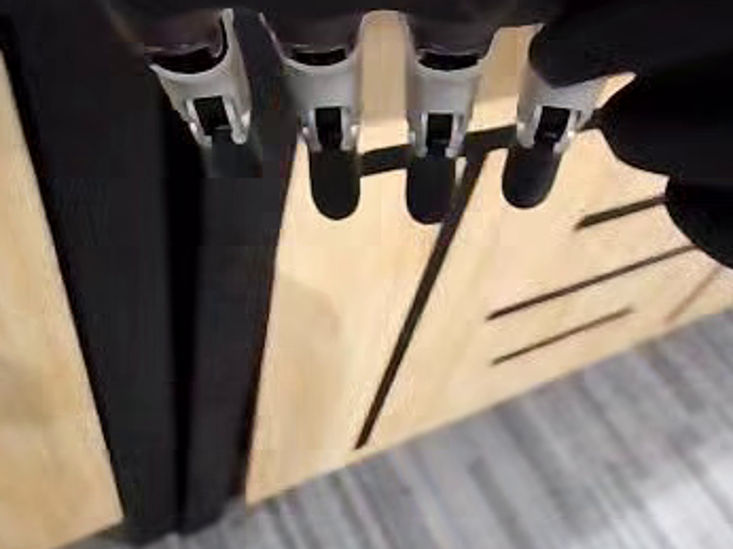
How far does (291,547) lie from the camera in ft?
2.48

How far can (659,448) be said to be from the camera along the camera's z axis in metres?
0.88

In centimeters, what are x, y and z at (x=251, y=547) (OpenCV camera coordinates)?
(-14.2, 33.4, 75.2)

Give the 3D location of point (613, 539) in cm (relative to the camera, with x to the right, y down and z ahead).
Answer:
(32.9, 35.1, 79.8)

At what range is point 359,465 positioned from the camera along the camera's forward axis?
2.725ft

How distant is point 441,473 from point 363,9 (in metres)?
0.80

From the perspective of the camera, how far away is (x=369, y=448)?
0.80 m

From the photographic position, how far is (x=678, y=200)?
0.371ft

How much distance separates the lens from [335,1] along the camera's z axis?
0.340 ft

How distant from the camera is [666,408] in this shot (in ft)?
3.01

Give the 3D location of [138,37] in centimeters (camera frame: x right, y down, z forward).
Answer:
(-3.2, -3.3, 9.8)

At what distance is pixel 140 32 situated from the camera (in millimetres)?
97

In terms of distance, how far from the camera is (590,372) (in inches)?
37.20
